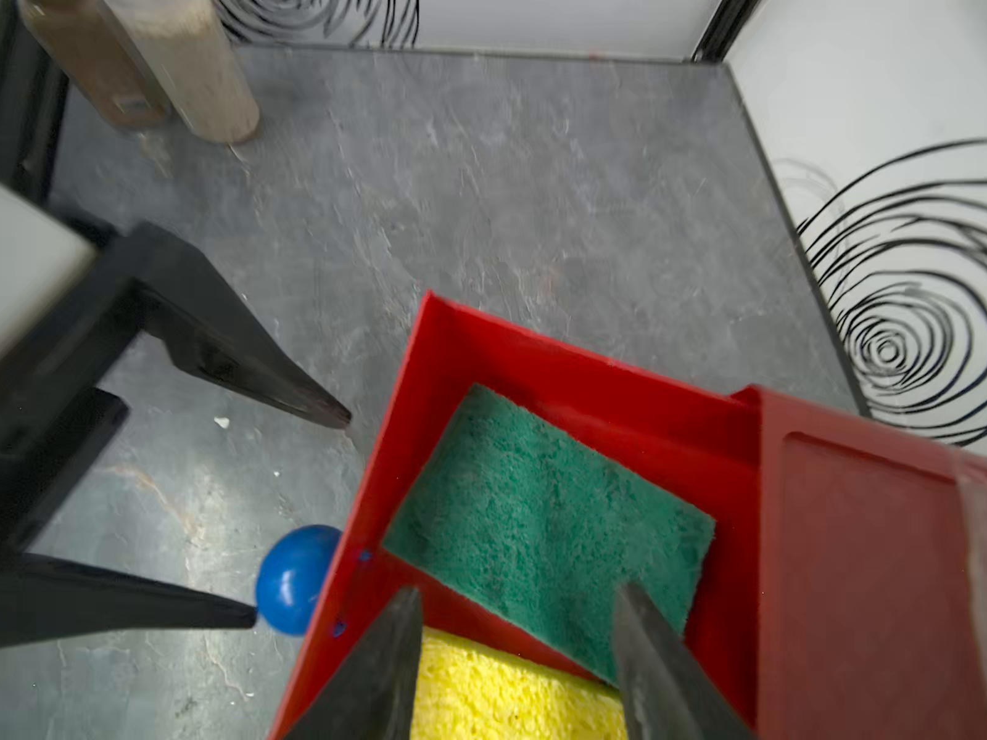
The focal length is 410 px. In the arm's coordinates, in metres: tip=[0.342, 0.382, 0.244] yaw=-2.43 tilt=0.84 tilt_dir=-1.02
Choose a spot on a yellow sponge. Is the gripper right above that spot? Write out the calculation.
Yellow sponge: pixel (482, 692)
Going straight down, the gripper lands at: (490, 578)
Gap right in the picture ≈ -0.001 m
Gap up in the picture ≈ -0.033 m
Picture right, in the arm's axes = (cos(yaw), sin(yaw)) = (cos(-2.43), sin(-2.43)) = (-0.757, -0.653)
Picture up, in the arm's axes = (-sin(yaw), cos(yaw)) = (0.653, -0.757)
Move = gap right · picture right + gap up · picture up = -0.001 · (-0.757, -0.653) + (-0.033) · (0.653, -0.757) = (-0.021, 0.026) m
Target = tip + move = (0.342, 0.382) + (-0.021, 0.026) = (0.321, 0.408) m
Distance to move = √((-0.021)² + 0.026²) = 0.033 m
Lined up (within 0.02 m)? 0.033 ≥ 0.02, so no
